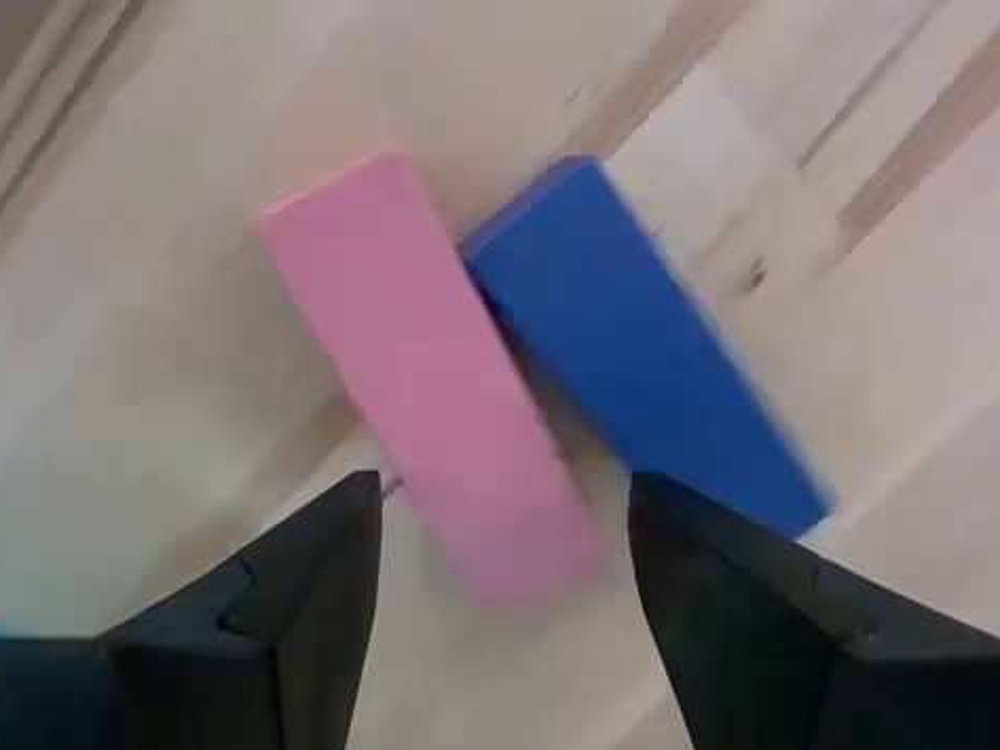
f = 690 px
Would the blue block at (565,265) have to move rightward in the image to sit directly above or below the small pink block at (358,244)?
=> no
Which way, left or right in the camera's view, would the blue block at (565,265) move if kicked on the side turned away from the small pink block at (358,244)?
=> left
